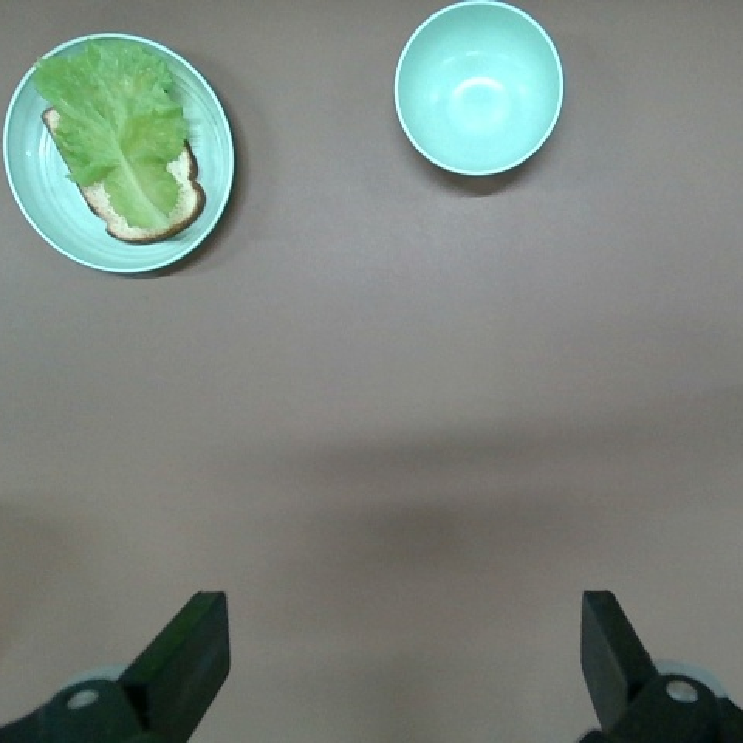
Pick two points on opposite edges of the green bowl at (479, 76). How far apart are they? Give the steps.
Physical size ≈ 13.6 cm
Opposite edges: (395, 88), (562, 88)
Apparent size = 562 - 395 = 167 px
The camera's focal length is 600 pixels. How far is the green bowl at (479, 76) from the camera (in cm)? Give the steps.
Depth = focal length · physical size / apparent size = 600 · 13.6 / 167 = 48.9 cm
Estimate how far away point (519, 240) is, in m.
0.540
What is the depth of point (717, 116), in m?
0.524
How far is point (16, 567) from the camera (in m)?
0.585
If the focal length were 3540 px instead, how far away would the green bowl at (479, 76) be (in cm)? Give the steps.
Depth = focal length · physical size / apparent size = 3540 · 13.6 / 167 = 288.3 cm
